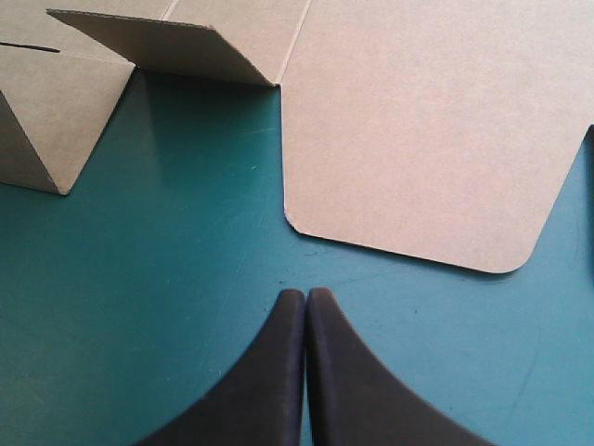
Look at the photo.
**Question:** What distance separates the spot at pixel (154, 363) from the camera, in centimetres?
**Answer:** ~21.7 cm

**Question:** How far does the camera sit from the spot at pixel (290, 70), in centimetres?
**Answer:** ~29.3 cm

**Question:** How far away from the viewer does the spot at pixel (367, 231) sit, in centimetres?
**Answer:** ~23.9 cm

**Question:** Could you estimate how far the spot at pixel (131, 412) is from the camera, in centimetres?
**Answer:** ~20.8 cm

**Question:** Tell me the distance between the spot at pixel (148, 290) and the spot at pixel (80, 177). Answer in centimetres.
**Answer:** ~8.4 cm

